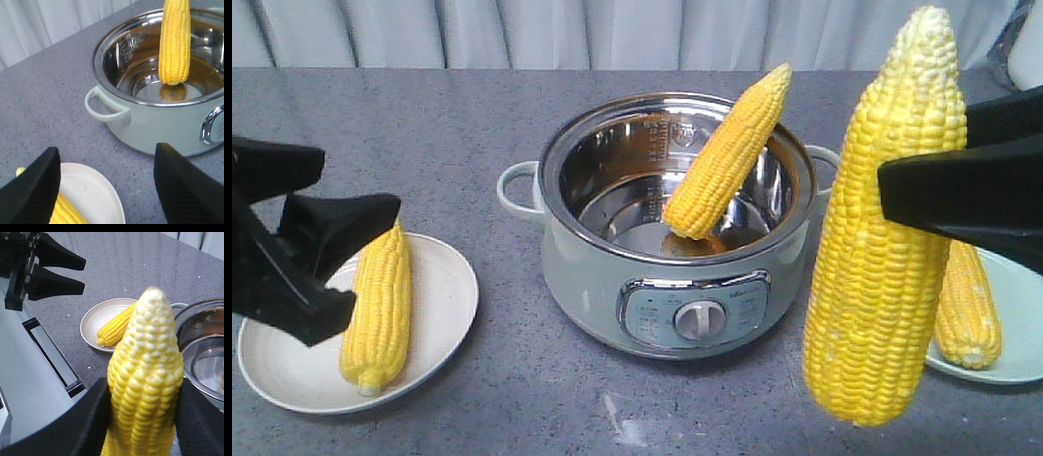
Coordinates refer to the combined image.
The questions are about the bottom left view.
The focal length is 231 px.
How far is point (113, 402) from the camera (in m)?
0.105
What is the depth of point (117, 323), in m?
0.557
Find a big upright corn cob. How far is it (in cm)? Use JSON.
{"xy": [145, 372], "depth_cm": 9.7}
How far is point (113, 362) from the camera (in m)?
0.105
